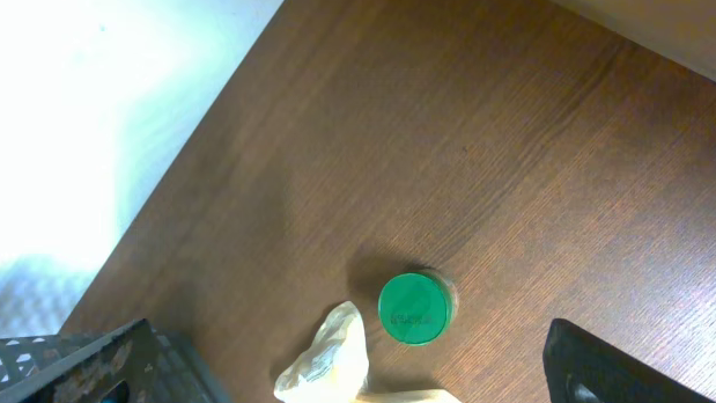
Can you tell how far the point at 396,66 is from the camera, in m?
0.473m

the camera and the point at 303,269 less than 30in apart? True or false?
true

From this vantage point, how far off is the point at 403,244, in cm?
44.1cm

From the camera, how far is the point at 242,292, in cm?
51.7cm

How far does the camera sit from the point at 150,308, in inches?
22.7in

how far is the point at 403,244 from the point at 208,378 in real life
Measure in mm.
331mm

